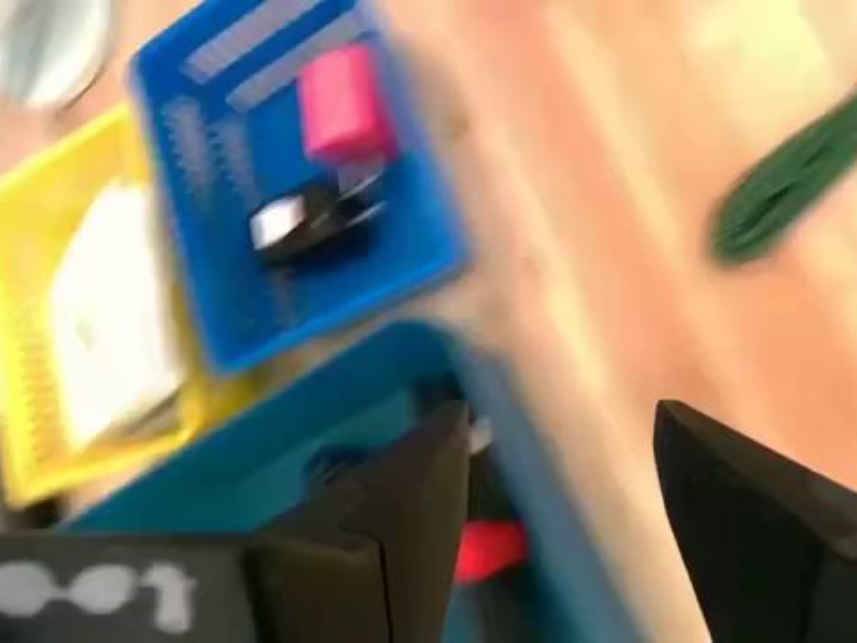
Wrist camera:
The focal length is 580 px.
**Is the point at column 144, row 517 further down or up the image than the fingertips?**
down

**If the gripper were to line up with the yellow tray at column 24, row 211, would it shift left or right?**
left

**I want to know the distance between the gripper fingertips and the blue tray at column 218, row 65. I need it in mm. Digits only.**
254

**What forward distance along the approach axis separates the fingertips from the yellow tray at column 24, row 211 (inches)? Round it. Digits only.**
8

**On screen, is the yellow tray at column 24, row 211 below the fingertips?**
no

